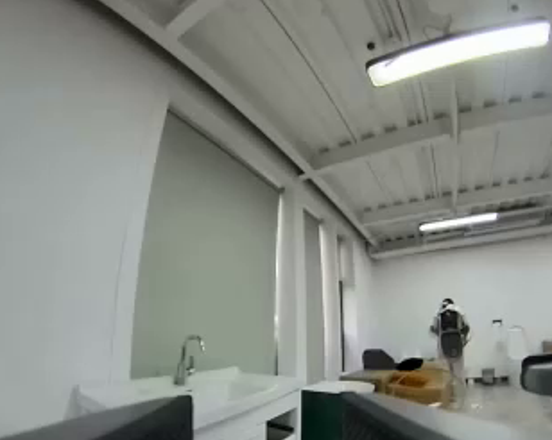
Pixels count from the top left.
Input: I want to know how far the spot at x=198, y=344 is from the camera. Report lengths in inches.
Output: 58.9
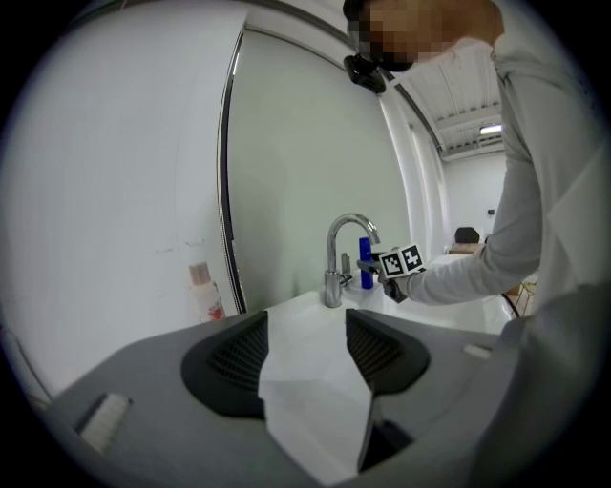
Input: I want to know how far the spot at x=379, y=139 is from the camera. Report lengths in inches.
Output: 39.1
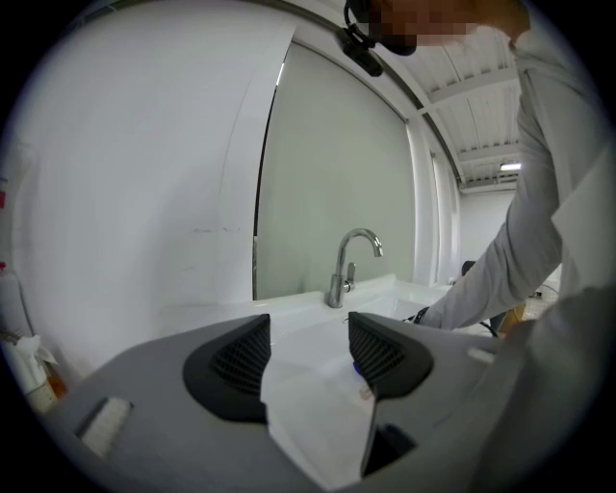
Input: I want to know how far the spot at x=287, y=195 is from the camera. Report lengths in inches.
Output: 22.2
